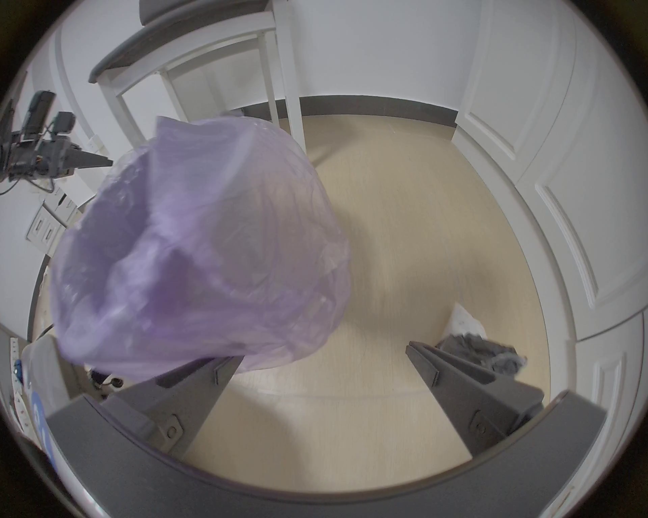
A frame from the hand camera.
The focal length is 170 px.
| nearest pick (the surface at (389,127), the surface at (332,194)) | The surface at (332,194) |
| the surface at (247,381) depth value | 8.8 inches |
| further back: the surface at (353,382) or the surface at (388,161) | The surface at (388,161) |
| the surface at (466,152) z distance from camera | 18.4 inches |
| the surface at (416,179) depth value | 16.6 inches |
